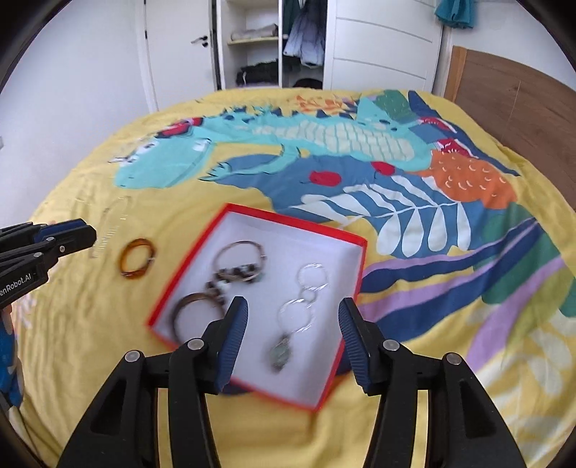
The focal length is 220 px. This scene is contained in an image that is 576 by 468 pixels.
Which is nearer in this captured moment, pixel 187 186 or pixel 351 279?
pixel 351 279

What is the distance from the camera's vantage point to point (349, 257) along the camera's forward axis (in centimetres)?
28.5

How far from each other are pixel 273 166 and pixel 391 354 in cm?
41.9

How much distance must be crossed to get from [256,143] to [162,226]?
308mm

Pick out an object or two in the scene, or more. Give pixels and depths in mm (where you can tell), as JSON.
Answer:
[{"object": "yellow bedspread", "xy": [90, 324]}, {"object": "brown bangle", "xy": [196, 307]}, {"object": "metal bangle", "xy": [242, 260]}, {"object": "greenish pendant", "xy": [280, 351], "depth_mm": 212}, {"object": "red box", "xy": [354, 252], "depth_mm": 281}]

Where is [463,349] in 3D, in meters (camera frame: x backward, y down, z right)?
(-0.186, 0.124, 0.203)

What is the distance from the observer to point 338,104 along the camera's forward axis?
72.1cm

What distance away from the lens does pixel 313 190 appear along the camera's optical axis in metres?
0.38

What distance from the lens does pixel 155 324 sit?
0.21 m

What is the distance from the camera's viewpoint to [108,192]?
1.354ft

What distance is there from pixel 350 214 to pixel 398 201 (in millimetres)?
112

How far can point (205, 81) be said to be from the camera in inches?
56.37

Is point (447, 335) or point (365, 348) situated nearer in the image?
point (365, 348)

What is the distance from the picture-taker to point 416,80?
0.98 m

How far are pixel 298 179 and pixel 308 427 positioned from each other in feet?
1.26

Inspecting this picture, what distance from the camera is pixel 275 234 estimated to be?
314 millimetres

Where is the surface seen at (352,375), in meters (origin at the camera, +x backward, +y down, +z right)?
(-0.184, 0.126, 0.057)

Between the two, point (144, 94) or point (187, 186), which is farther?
point (144, 94)
